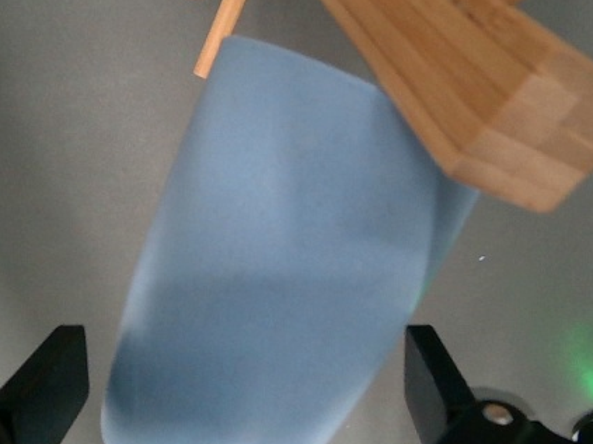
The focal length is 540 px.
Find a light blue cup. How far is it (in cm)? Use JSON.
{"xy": [306, 224], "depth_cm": 11.4}
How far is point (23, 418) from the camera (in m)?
0.115
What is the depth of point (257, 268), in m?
0.117
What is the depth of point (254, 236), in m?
0.117
